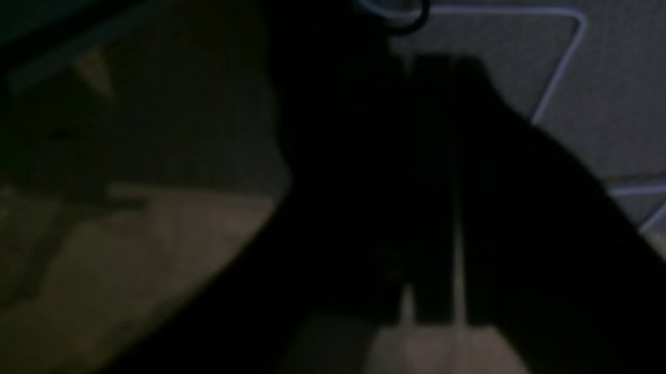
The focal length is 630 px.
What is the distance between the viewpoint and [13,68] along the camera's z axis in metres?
0.24

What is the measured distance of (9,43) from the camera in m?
0.24

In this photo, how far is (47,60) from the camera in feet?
0.84

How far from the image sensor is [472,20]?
0.50 m
